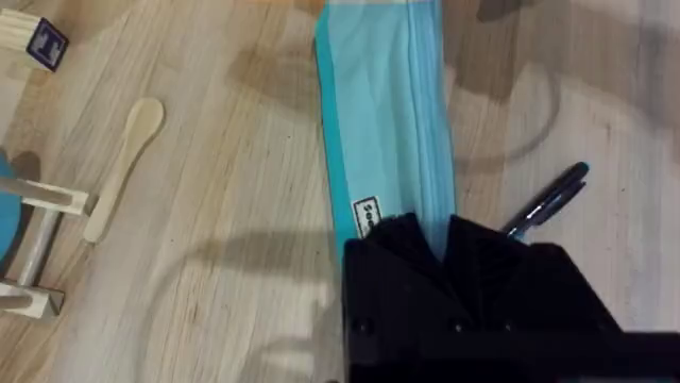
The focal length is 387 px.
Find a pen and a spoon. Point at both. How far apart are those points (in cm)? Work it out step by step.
Pen: pixel (548, 198), depth ≈ 26.9 cm
Spoon: pixel (121, 162), depth ≈ 28.0 cm
Offset in the image plane ≈ 30.4 cm
Depth offset = 28.0 - 26.9 = 1.1 cm
Straight-line distance = √(offset in the image plane² + depth offset²) = √(30.4² + 1.1²) = 30.4 cm
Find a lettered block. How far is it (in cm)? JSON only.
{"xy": [43, 44], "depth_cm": 28.2}
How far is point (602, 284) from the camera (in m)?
0.26
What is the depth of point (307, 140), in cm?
28.6
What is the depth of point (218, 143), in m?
0.29
